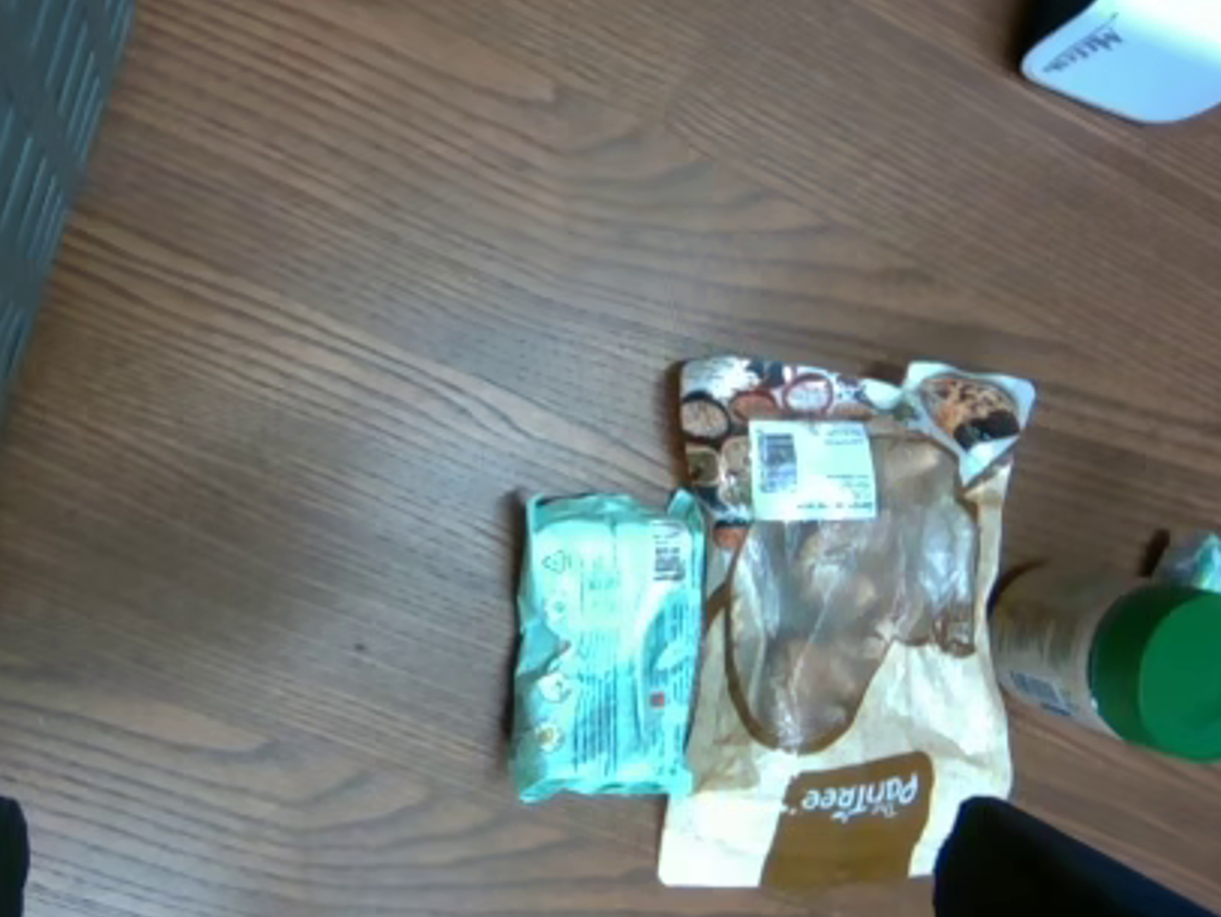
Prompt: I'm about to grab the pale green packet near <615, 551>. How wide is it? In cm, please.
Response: 6.9 cm

